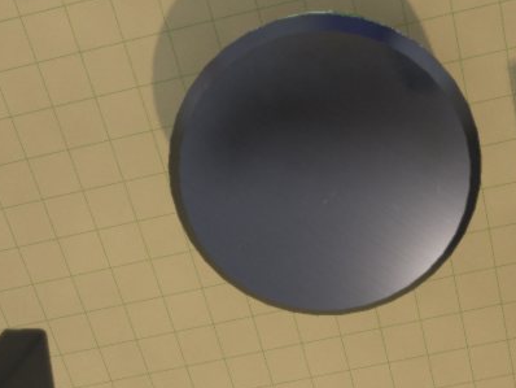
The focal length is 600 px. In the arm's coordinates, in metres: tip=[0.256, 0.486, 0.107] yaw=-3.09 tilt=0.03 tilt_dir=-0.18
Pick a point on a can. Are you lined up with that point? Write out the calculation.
Can: pixel (324, 164)
Going straight down, the gripper lands at: (327, 221)
Gap right in the picture ≈ -0.001 m
Gap up in the picture ≈ 0.016 m
Picture right, in the arm's axes = (cos(yaw), sin(yaw)) = (cos(-3.09), sin(-3.09)) = (-0.999, -0.052)
Picture up, in the arm's axes = (-sin(yaw), cos(yaw)) = (0.052, -0.999)
Move = gap right · picture right + gap up · picture up = -0.001 · (-0.999, -0.052) + 0.016 · (0.052, -0.999) = (0.002, -0.016) m
Target = tip + move = (0.256, 0.486) + (0.002, -0.016) = (0.258, 0.470) m
Length of the move = √(0.002² + (-0.016)²) = 0.016 m
Lined up (within 0.02 m)? 0.016 < 0.02, so yes
